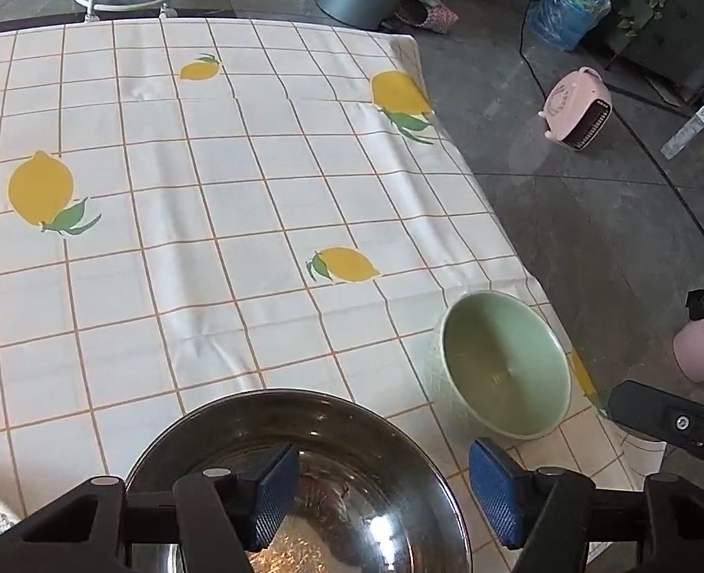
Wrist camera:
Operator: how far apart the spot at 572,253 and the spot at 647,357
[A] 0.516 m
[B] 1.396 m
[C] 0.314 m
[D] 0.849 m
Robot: [C]
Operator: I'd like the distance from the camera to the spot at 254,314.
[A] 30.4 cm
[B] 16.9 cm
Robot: [A]
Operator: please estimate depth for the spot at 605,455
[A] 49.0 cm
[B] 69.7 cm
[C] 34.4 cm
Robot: [C]
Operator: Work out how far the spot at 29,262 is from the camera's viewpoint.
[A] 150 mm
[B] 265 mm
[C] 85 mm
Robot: [B]
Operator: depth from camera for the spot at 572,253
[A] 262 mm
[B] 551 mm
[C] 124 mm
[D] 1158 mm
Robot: [D]
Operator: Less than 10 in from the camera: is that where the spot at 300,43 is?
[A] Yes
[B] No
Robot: [B]
